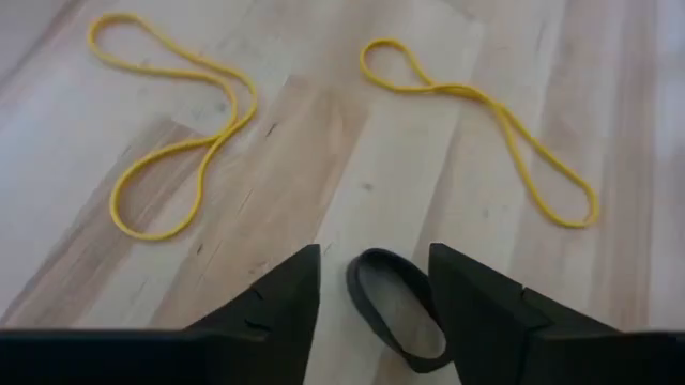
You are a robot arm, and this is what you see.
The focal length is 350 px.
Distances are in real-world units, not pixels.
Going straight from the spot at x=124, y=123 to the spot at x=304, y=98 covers 0.079 meters.
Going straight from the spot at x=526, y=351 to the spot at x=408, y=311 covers 0.089 meters.
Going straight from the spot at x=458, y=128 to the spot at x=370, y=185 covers 0.059 meters.
